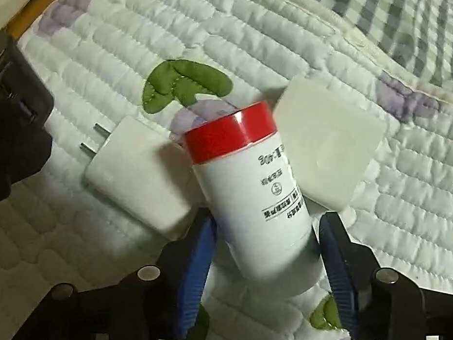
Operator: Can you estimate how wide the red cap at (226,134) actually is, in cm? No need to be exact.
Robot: 1 centimeter
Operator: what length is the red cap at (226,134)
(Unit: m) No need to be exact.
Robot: 0.03 meters
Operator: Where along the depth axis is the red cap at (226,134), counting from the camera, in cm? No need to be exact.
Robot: 9 centimeters
